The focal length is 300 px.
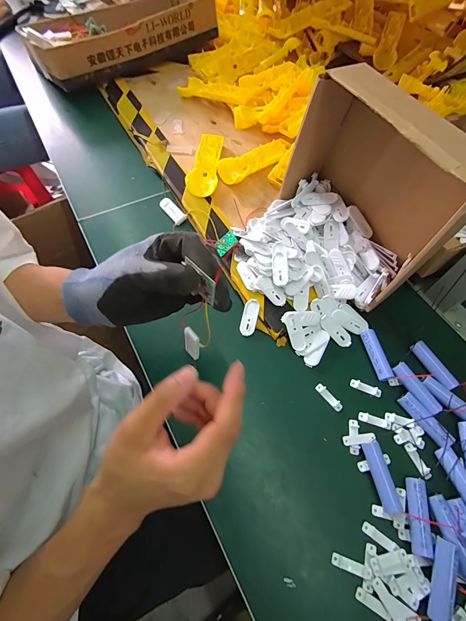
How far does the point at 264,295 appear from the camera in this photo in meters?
0.41

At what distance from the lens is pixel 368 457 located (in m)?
0.33

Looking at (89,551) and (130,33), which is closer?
(89,551)

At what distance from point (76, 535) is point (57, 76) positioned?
0.80 m

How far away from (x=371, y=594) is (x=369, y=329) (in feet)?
0.88

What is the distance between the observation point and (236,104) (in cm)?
61.6

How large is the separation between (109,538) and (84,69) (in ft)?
2.65

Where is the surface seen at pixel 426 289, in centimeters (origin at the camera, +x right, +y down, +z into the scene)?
(27.3, -2.9, 42.7)

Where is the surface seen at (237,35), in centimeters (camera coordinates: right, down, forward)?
(1.2, -67.7, 74.5)

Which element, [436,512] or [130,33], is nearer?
[436,512]

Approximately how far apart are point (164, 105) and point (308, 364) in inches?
24.52

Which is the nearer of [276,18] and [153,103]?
[153,103]

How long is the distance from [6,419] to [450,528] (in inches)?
16.15

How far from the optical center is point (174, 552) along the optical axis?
0.35 meters

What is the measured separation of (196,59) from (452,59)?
551mm

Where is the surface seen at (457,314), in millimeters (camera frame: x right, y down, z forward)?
(314, 5, 424)

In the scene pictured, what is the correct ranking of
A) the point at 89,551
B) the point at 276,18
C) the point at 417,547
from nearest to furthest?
the point at 89,551 < the point at 417,547 < the point at 276,18

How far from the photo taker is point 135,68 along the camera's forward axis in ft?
2.25

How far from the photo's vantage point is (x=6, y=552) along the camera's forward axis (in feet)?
0.90

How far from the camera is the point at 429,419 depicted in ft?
1.11

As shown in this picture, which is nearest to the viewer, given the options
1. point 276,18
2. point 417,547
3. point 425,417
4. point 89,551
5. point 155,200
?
point 89,551

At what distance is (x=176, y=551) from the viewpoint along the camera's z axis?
35.4 cm

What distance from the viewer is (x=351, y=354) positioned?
1.281 ft
